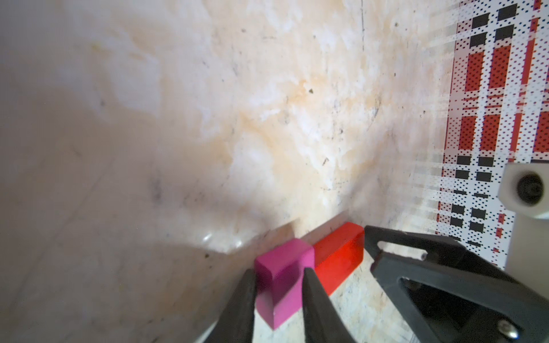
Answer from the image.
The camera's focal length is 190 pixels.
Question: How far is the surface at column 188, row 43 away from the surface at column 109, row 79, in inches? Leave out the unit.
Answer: 1.0

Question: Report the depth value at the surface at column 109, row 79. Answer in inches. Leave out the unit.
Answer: 2.1

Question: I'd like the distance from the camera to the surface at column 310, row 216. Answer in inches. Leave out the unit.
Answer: 4.9

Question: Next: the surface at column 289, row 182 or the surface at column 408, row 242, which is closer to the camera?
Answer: surface at column 289, row 182

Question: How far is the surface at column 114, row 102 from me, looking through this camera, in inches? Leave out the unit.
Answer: 2.2

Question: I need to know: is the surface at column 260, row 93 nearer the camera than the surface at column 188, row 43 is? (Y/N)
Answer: N

